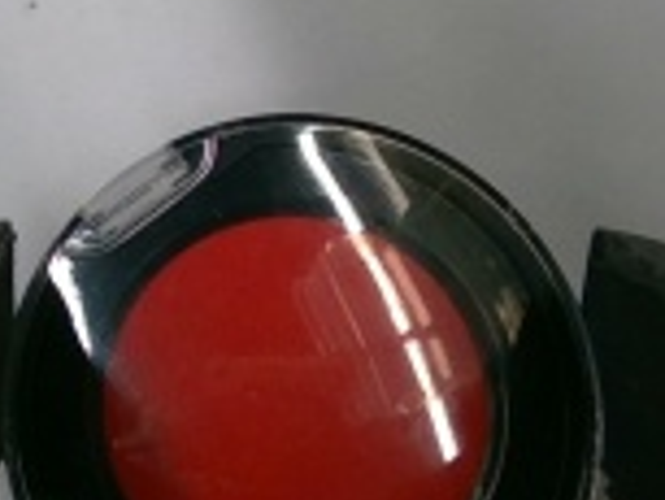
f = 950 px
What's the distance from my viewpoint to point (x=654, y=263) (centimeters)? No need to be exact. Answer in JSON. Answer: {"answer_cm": 9}
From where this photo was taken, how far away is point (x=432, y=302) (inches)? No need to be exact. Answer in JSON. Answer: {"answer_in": 3}
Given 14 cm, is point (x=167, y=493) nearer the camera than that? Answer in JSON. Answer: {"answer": true}
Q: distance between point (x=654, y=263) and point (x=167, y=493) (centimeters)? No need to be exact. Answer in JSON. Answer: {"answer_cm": 5}
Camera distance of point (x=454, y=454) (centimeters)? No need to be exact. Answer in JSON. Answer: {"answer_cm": 8}
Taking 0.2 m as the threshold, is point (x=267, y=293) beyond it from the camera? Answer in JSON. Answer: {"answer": false}
